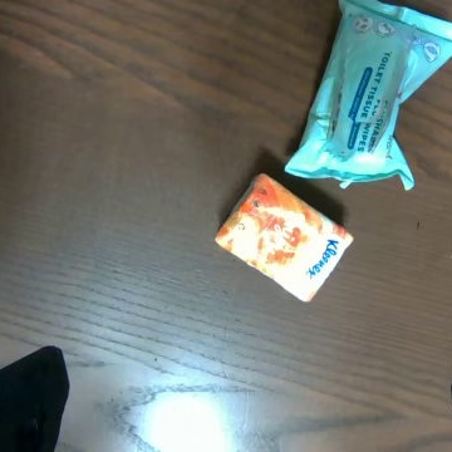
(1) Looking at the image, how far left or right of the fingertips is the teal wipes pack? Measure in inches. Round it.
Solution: right: 3 inches
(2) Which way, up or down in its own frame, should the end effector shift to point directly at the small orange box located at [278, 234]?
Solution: down
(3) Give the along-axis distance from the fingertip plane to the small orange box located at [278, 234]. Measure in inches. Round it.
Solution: approx. 6 inches
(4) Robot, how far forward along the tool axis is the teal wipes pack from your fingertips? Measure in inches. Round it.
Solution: approx. 8 inches
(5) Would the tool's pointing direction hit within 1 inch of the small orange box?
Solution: no
